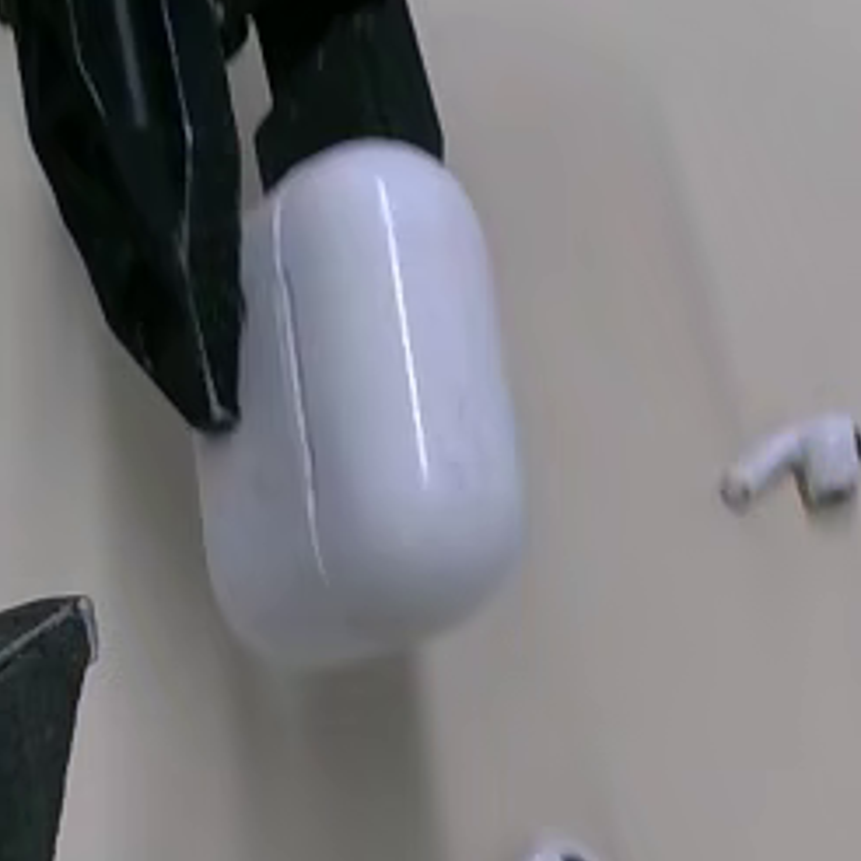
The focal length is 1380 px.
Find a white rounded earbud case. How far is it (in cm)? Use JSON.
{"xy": [358, 498], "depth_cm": 13.5}
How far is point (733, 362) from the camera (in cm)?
29.5
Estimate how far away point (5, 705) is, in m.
0.09
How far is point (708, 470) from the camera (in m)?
0.28
